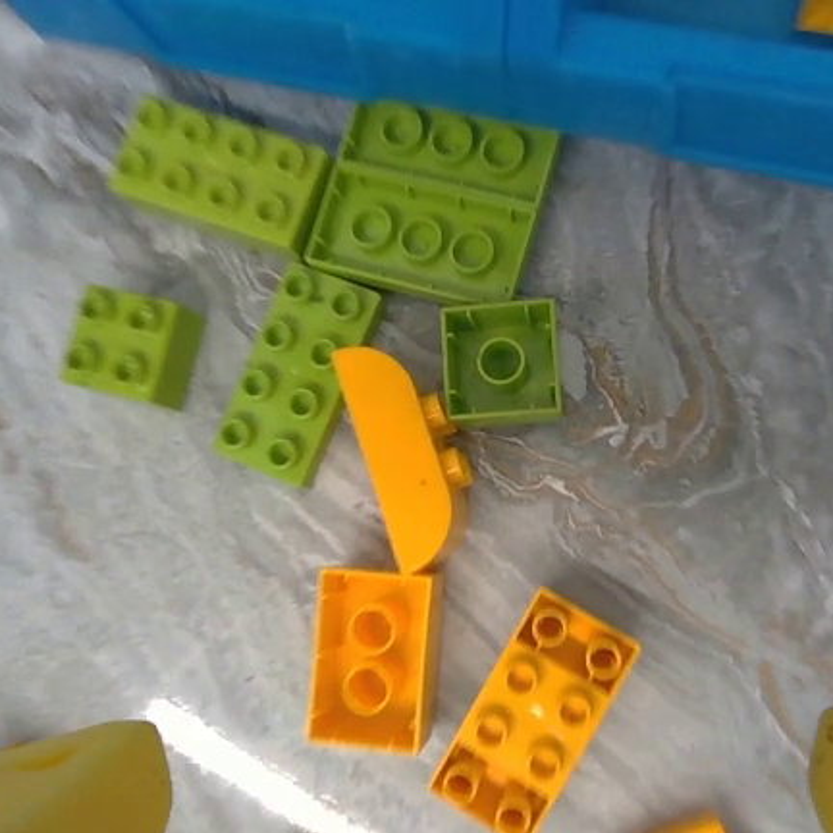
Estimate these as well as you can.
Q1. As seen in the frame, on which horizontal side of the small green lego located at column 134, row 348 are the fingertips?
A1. right

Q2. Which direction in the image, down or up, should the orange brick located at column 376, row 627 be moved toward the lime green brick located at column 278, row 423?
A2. up

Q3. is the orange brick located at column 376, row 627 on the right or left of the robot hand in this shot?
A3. left

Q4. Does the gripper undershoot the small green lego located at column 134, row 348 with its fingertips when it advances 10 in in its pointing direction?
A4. nope

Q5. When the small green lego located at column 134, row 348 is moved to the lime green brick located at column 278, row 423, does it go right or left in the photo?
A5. right

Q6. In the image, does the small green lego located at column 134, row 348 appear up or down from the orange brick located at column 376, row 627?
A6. up

